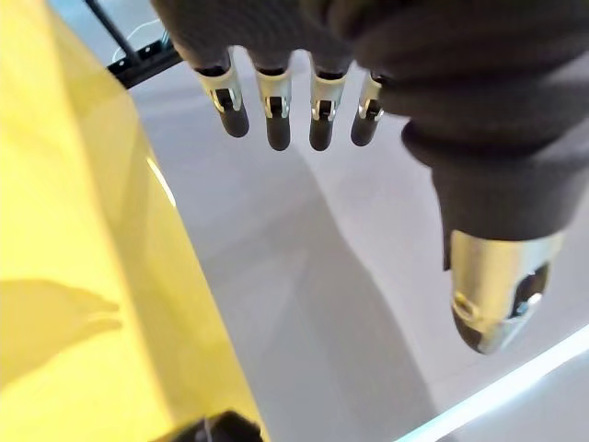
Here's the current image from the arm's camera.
Seen from the camera, of pixel <27, 280> and pixel <526, 299> the further one is pixel <27, 280>.
The z-distance from the camera to pixel <513, 331> is 8.0 cm.
The camera's distance to pixel <43, 182> comes out to 15.2 cm.
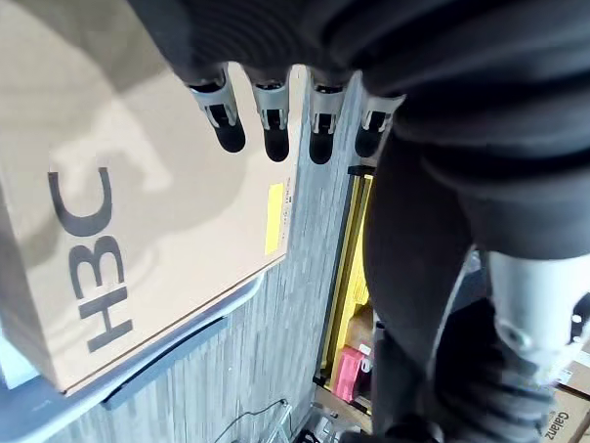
Seen from the camera, of pixel <254, 53> and pixel <85, 183> the further one is pixel <85, 183>.
The z-distance from the camera to pixel <243, 163> is 35.8 cm.
The camera's distance to pixel <40, 382> comes out to 31.7 cm.
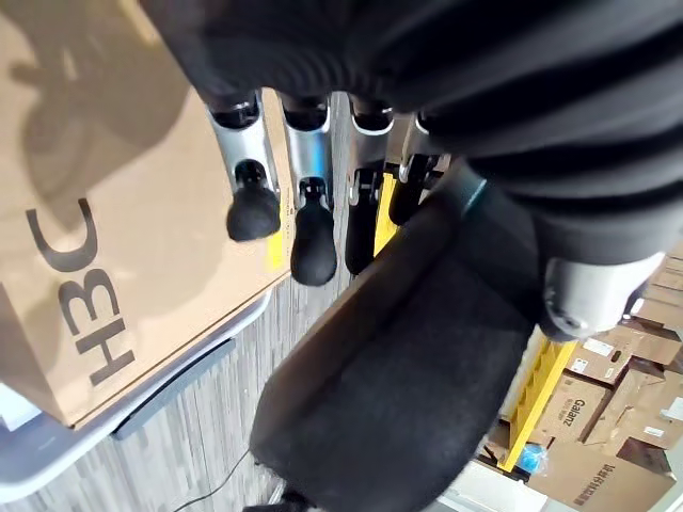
Seen from the camera, of pixel <200, 88> and pixel <340, 334> the further one is pixel <340, 334>.
The z-distance from the camera to pixel <339, 450> is 10.2 cm.
The camera's distance to pixel <455, 142> comes out to 6.8 cm.
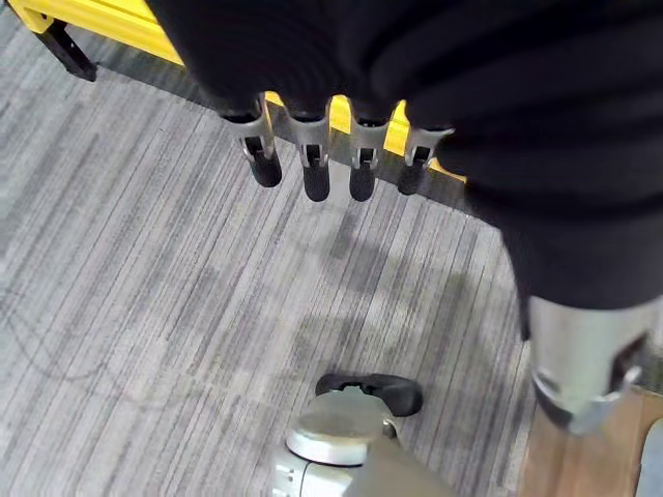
The z-distance from the camera to pixel <4, 220> is 57.4 cm.
The camera's distance to pixel <29, 437> comes out to 53.0 cm.
